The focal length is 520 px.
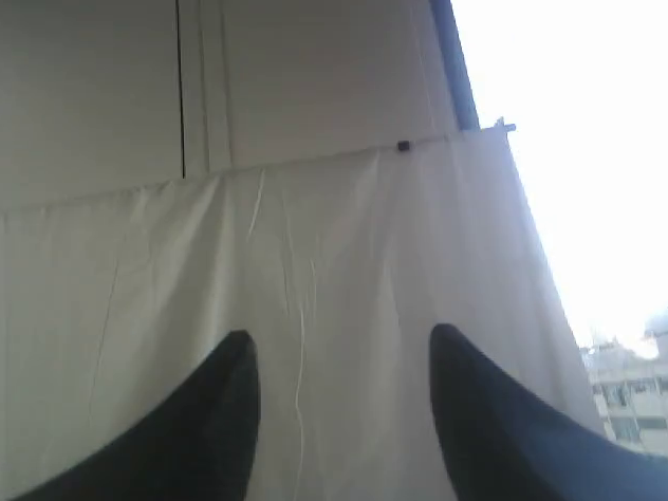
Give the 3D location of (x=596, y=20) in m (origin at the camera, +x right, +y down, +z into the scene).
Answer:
(0.494, -0.433, 0.974)

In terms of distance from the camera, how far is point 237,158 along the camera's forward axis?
1087 mm

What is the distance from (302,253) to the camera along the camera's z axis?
3.276ft

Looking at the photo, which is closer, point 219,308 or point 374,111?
point 219,308

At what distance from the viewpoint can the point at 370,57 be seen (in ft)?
3.568

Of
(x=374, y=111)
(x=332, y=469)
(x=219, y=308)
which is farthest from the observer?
(x=374, y=111)

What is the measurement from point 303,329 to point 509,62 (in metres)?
0.646

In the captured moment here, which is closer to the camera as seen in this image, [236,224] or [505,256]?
[505,256]

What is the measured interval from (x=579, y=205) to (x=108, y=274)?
89.5cm

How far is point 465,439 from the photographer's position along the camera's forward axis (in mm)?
95

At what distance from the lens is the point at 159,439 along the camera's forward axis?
77mm

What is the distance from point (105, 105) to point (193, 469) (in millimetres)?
1199

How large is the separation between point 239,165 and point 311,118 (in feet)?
0.588

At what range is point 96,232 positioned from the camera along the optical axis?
1.066 meters

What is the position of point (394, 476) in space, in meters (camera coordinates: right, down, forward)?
(0.094, 0.350, 0.832)

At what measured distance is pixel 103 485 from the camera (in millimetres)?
66

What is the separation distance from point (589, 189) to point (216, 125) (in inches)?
29.22

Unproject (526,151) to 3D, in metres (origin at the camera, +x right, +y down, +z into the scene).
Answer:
(0.360, -0.185, 0.971)

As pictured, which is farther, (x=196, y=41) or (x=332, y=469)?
(x=196, y=41)

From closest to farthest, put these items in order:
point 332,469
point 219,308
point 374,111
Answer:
1. point 332,469
2. point 219,308
3. point 374,111

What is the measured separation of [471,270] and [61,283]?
0.770 metres

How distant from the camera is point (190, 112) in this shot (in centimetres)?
111.3

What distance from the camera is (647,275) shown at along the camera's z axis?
0.897 metres
